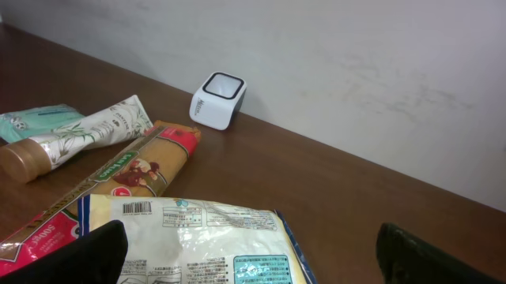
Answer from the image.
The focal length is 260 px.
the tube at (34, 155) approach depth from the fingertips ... 7.4 inches
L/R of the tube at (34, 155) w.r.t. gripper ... Left
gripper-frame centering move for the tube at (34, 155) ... Left 9.9 inches and down 2.6 inches
